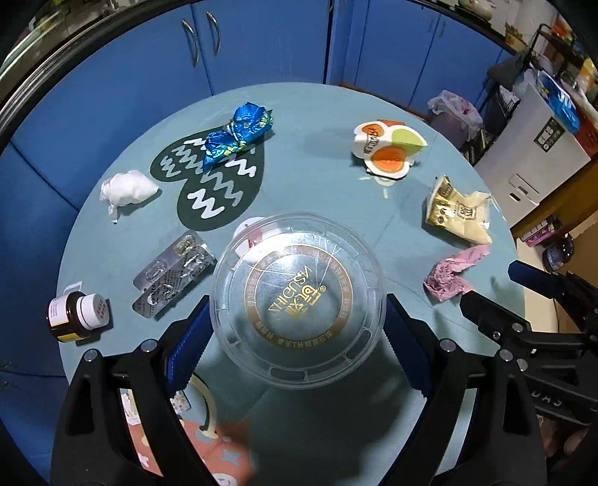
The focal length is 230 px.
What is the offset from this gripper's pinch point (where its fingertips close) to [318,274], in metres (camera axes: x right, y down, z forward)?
(0.011, -0.017, -0.015)

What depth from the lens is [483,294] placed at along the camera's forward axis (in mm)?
159

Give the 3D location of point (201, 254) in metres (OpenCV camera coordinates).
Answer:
(-0.071, 0.010, 0.158)

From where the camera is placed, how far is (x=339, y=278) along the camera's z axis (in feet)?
0.38

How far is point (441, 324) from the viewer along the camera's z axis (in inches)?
5.99

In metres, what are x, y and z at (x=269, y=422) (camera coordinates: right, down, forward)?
(-0.020, 0.129, 0.125)

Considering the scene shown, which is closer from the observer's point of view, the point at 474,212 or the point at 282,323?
the point at 282,323

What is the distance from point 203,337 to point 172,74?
1.446ft

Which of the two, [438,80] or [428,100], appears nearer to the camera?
[438,80]

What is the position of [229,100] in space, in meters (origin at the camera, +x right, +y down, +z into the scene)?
(-0.098, -0.199, 0.273)

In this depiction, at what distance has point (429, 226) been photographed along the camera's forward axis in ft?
0.61

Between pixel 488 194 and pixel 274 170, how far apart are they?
0.693 feet

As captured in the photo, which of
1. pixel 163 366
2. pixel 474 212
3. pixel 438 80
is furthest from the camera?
pixel 438 80

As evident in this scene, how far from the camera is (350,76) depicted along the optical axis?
3.825 feet

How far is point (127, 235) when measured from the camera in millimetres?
184

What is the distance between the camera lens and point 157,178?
0.21 meters

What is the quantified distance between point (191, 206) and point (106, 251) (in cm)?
11.1

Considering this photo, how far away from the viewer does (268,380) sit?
97mm

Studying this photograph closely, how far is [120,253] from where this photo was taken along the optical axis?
176mm

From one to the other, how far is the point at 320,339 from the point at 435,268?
0.12m

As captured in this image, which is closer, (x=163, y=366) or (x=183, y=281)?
(x=163, y=366)

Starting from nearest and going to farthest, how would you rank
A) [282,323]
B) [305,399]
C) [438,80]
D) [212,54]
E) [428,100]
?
1. [282,323]
2. [305,399]
3. [212,54]
4. [438,80]
5. [428,100]

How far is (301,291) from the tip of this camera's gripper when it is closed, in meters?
0.02

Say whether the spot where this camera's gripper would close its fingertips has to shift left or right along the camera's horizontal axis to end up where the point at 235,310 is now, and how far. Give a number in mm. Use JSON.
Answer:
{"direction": "left", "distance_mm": 32}

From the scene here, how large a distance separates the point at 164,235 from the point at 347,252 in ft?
0.53

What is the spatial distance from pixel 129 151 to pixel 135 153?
0.02 metres

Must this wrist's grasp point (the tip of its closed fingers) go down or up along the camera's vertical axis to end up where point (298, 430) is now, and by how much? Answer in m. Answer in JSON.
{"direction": "down", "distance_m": 0.100}
